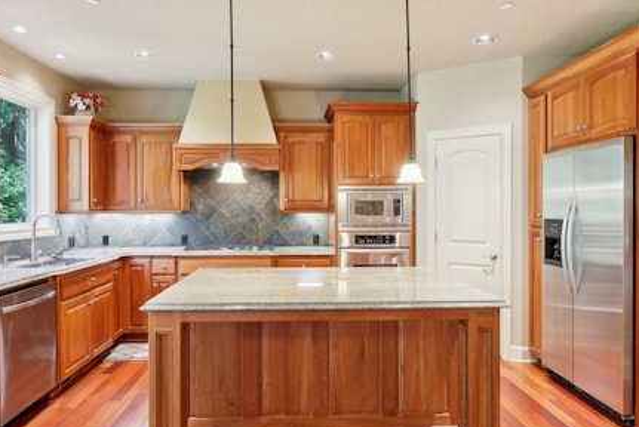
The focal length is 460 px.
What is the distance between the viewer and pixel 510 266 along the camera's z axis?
4187 millimetres

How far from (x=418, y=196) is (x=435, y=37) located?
153 centimetres

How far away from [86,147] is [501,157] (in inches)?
158

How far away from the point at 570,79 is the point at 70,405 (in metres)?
4.31

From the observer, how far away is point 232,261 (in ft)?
15.4

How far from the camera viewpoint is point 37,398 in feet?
9.87

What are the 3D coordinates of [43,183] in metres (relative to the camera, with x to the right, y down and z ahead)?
(-2.66, -0.29, 4.36)

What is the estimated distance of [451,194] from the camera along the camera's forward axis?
14.7 ft

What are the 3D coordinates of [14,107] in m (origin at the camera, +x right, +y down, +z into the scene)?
(-2.75, -0.95, 4.07)

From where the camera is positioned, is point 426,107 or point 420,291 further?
point 426,107

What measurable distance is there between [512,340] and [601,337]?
1.19m

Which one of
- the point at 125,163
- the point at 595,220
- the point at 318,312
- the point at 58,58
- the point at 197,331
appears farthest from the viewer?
the point at 125,163

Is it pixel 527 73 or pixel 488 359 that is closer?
pixel 488 359

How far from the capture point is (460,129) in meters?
4.43

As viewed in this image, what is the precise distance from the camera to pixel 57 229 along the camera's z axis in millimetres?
4420

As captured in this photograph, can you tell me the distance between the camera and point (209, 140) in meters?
4.87

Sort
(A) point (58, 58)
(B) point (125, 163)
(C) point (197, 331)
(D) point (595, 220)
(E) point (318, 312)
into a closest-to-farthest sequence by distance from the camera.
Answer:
(E) point (318, 312)
(C) point (197, 331)
(D) point (595, 220)
(A) point (58, 58)
(B) point (125, 163)

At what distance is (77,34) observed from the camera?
3.56m

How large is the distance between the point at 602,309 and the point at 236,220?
3629 mm

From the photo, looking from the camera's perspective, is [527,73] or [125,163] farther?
[125,163]

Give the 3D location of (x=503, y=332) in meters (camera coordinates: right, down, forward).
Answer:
(1.68, 1.10, 4.30)

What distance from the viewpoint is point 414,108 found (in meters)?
4.65

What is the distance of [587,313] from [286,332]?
2.10 meters
